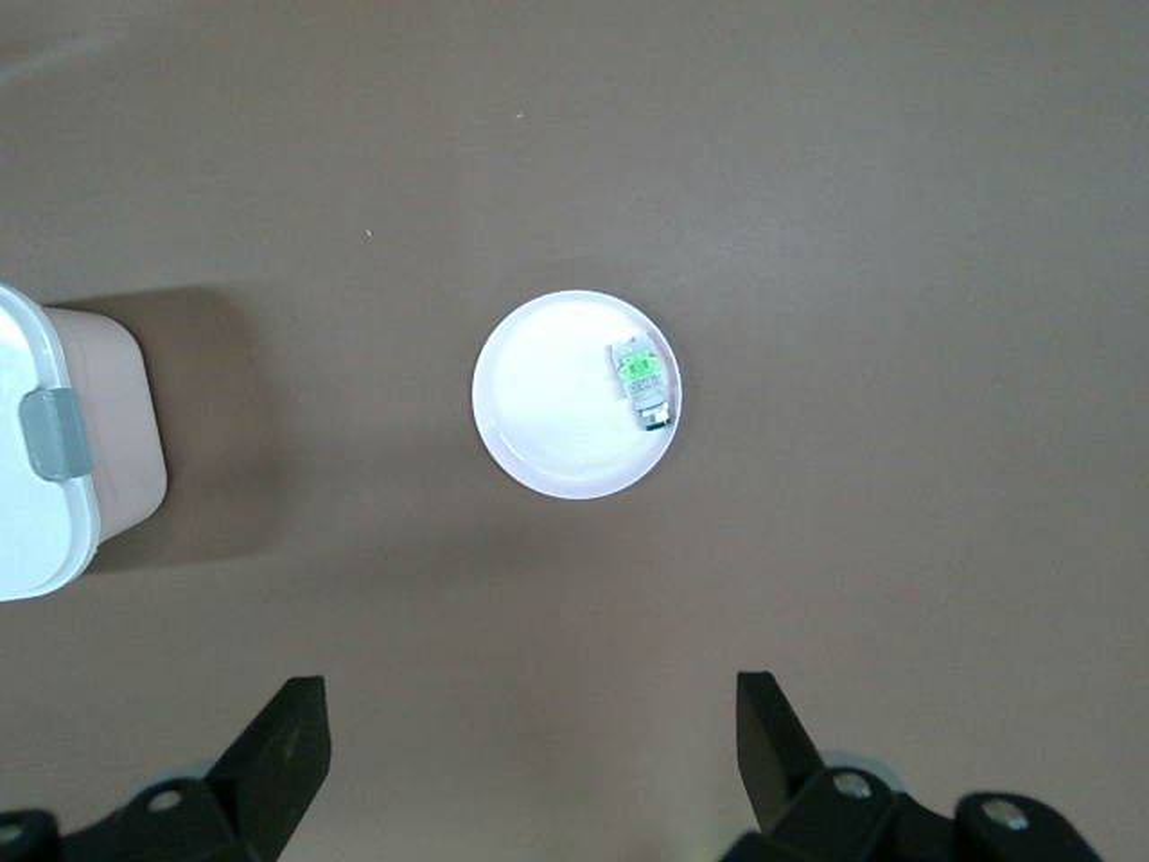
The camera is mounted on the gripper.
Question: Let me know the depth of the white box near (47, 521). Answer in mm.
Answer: 499 mm

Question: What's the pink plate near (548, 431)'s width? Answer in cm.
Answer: 18.4 cm

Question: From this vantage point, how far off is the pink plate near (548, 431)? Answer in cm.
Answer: 62.9 cm

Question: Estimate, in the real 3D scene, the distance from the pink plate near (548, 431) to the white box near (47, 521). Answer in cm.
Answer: 38.7 cm

